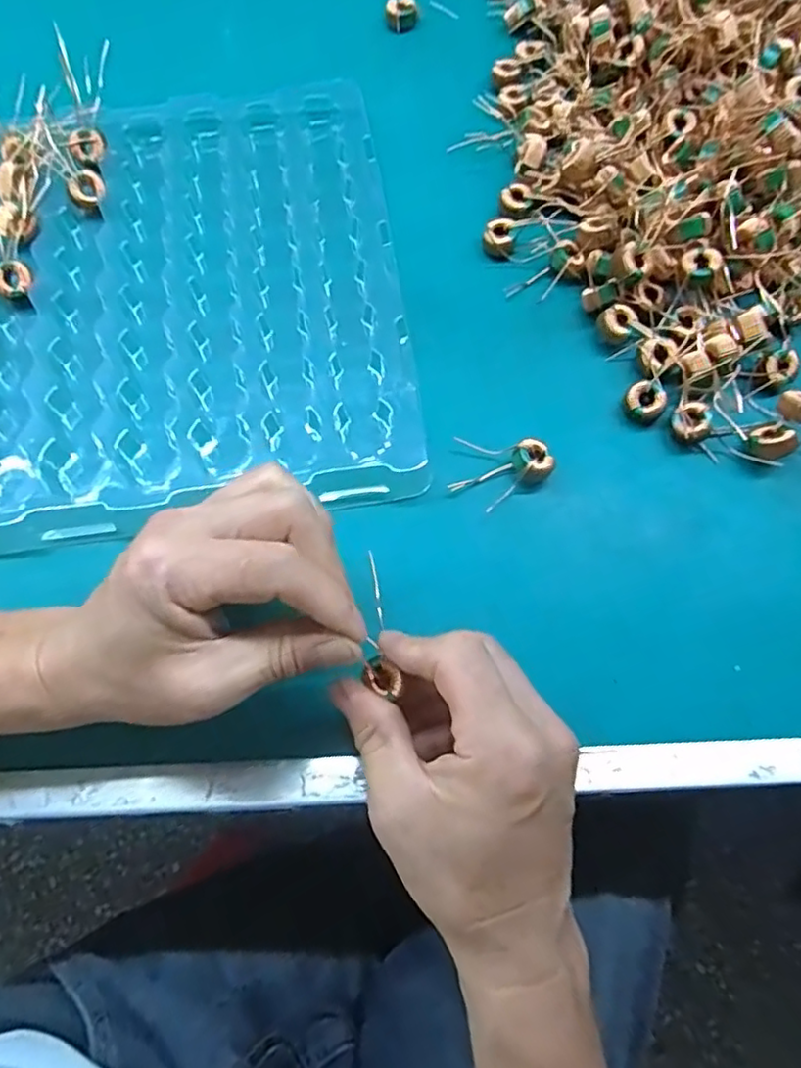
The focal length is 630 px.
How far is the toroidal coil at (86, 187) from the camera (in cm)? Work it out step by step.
Edges: (85, 168), (85, 211)
Actual size ≈ 2.6 cm
Apparent size = 211 - 168 = 43 px
Depth = focal length × actual size / apparent size = 630 × 2.6 / 43 = 38.1 cm
